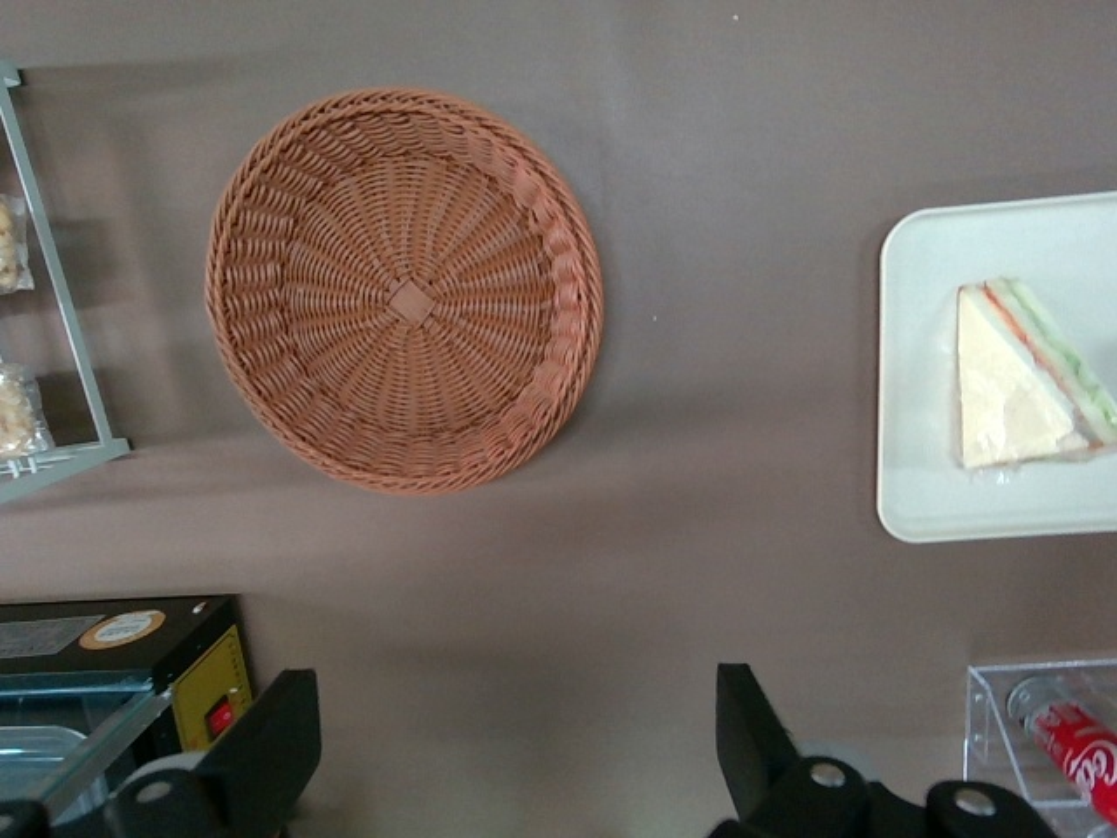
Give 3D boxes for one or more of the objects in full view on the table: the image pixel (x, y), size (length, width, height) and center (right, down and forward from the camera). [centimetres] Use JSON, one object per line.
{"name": "round wicker basket", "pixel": [402, 288], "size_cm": [28.5, 28.4, 5.5], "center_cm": [-11.3, -9.0, 52.2]}

